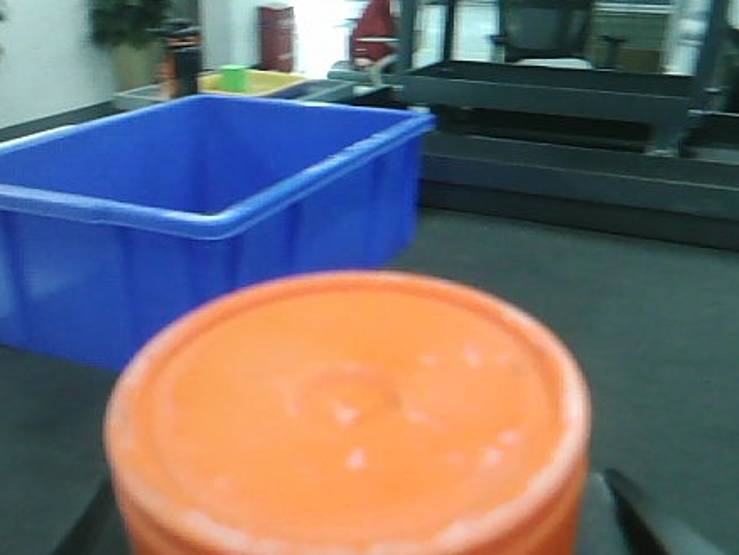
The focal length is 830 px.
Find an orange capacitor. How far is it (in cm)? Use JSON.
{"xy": [350, 481], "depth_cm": 8.0}
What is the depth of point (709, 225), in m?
1.05
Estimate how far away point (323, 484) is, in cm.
7.9
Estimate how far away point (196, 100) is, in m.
1.12
